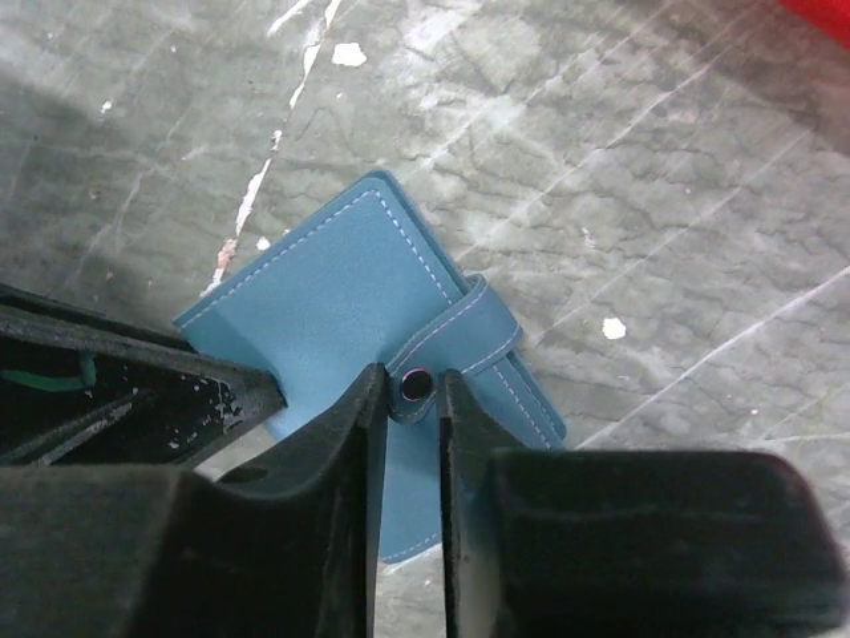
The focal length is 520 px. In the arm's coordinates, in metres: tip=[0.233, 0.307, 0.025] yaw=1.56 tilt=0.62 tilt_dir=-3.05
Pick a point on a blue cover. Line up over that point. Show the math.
Blue cover: pixel (359, 289)
Where the gripper would land: (429, 352)
Offset right in the image ≈ -0.019 m
Offset up in the image ≈ 0.023 m
Image right, in the arm's axes = (cos(yaw), sin(yaw)) = (cos(1.56), sin(1.56)) = (0.011, 1.000)
Image up, in the arm's axes = (-sin(yaw), cos(yaw)) = (-1.000, 0.011)
Move = offset right * image right + offset up * image up = -0.019 * (0.011, 1.000) + 0.023 * (-1.000, 0.011) = (-0.023, -0.019) m
New position = tip + move = (0.233, 0.307) + (-0.023, -0.019) = (0.210, 0.288) m
Length of the move = sqrt((-0.023)^2 + (-0.019)^2) = 0.030 m
Lined up before moving (within 0.02 m)? 0.030 >= 0.02, so no
